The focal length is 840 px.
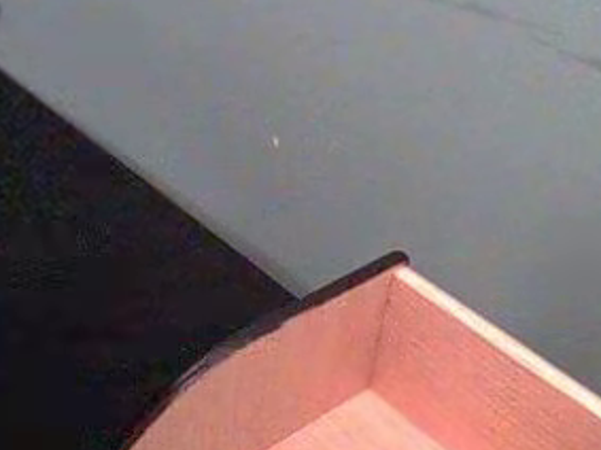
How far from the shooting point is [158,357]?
41.8cm

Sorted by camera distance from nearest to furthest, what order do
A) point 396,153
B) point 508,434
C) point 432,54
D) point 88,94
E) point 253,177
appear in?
point 508,434
point 432,54
point 396,153
point 253,177
point 88,94

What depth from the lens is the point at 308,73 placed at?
16.08 inches

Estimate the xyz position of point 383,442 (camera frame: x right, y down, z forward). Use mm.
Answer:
(27, 73, 277)

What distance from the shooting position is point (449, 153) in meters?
0.36

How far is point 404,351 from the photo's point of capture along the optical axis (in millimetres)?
274

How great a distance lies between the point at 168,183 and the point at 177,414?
333 mm

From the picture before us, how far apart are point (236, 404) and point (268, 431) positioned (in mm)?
27

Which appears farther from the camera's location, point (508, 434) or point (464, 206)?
point (464, 206)

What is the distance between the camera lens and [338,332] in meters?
0.26

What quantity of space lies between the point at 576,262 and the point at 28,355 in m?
0.26

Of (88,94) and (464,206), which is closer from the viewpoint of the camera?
(464,206)

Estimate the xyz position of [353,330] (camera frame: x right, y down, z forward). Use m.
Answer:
(0.016, 0.034, 0.266)

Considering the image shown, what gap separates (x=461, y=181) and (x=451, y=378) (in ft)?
0.40

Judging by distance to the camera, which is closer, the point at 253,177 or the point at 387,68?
the point at 387,68

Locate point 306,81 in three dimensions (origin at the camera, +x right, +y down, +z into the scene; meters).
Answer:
(0.002, -0.067, 0.411)

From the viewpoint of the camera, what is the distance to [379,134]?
38.8cm

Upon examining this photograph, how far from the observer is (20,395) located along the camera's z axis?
388 millimetres

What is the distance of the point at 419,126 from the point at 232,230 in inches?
6.76

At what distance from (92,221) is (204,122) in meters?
0.09

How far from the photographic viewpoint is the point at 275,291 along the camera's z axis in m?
0.47

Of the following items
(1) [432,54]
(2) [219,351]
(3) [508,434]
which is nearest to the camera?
(2) [219,351]

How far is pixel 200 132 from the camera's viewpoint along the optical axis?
0.49m
